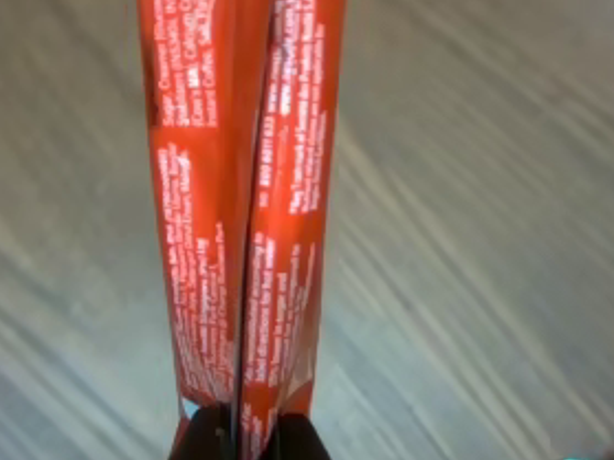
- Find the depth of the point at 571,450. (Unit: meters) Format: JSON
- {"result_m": 0.338}
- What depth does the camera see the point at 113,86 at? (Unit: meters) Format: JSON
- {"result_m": 0.354}
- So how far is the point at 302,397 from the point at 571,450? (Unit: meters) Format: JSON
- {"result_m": 0.280}
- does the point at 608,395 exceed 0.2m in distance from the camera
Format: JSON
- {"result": true}
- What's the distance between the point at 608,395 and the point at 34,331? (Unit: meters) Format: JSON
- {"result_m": 0.267}
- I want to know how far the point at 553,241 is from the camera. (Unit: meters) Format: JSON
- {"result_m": 0.365}
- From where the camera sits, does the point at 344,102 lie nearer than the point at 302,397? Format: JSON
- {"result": false}
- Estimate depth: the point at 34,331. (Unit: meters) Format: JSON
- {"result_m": 0.318}
